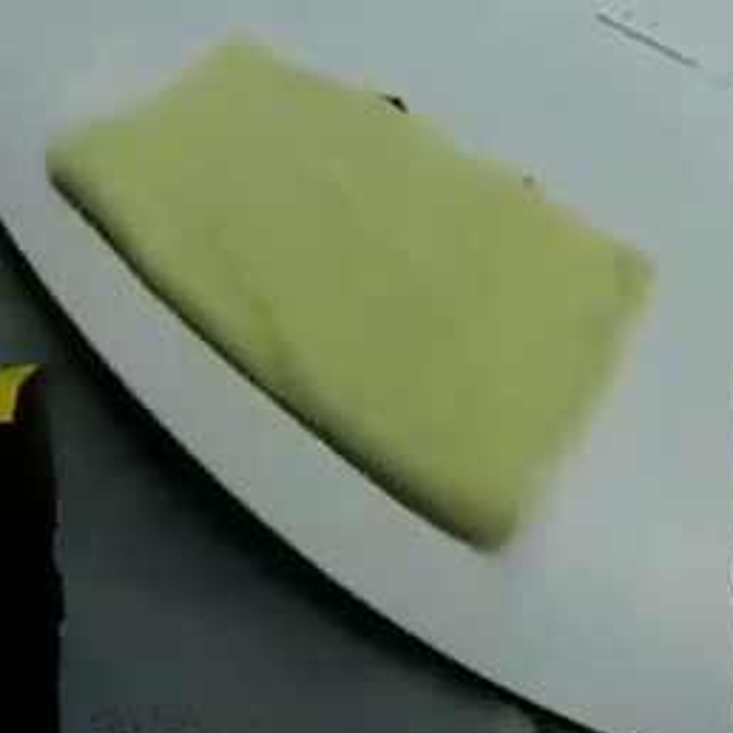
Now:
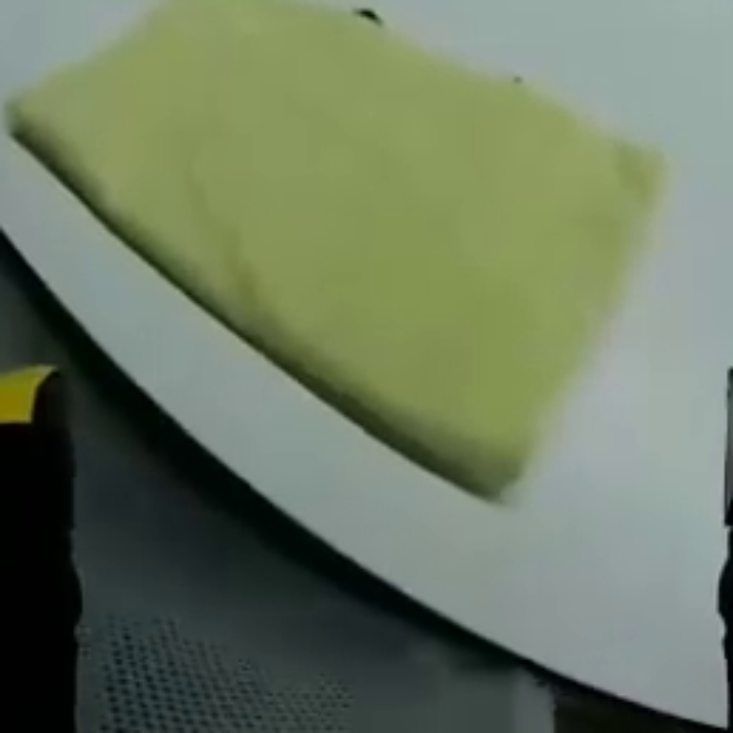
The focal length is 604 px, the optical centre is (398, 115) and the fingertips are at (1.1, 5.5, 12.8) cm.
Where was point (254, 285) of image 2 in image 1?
[284, 353]
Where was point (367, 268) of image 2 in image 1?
[386, 344]
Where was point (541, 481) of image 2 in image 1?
[533, 540]
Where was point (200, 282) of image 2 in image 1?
[233, 345]
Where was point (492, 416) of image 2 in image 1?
[490, 479]
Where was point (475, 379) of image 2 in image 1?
[474, 445]
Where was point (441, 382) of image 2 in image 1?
[445, 445]
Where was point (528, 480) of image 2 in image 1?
[521, 539]
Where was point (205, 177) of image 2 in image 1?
[237, 247]
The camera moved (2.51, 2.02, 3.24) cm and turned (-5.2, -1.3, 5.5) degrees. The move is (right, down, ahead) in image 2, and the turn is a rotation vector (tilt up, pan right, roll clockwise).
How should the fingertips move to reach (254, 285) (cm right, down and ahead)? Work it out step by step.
Match in image 1: (284, 353)
Lens distortion: large, but it has little effect on this depth
Corrected for the turn = (284, 353) rotated by (5.2, 1.3, -5.5) degrees = (321, 300)
Parallax in x = 321 - 254 = 67 px
Pixels from centre = 321 - 398 = -77 px
Depth = (focal length * move right - pixels from centre * move ahead) / parallax = (604 * 2.51 - (-77) * 3.24) / 67 = (1516.04 - (-249.48)) / 67 = 1765.52 / 67 = 26.4 cm
Right of the camera: about -6.6 cm
Down from the camera: about 7.8 cm
Offset = (right, down, depth) - fingertips = (-6.6, 7.8, 26.4) - (1.1, 5.5, 12.8) = (-7.7, 2.3, 13.6) cm
If I closed now, would that point be between the fingertips? no
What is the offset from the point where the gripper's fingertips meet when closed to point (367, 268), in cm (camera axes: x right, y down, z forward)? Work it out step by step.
Match in image 1: (386, 344)
Lens distortion: small
Corrected for the turn = (386, 344) rotated by (5.2, 1.3, -5.5) degrees = (419, 283)
Parallax in x = 419 - 367 = 52 px
Pixels from centre = 419 - 398 = 21 px
Depth = (focal length * move right - pixels from centre * move ahead) / parallax = (604 * 2.51 - 21 * 3.24) / 52 = (1516.04 - 68.04) / 52 = 1448 / 52 = 27.8 cm
Right of the camera = (x - centre x) * depth / focal length = (367 - 398) * 27.8 / 604 = -1.4 cm
Down from the camera = (y - centre y) * depth / focal length = (268 - 115) * 27.8 / 604 = 7.0 cm
Offset = (right, down, depth) - fingertips = (-1.4, 7.0, 27.8) - (1.1, 5.5, 12.8) = (-2.5, 1.5, 15.0) cm
If I closed now, would that point be between the fingertips? no
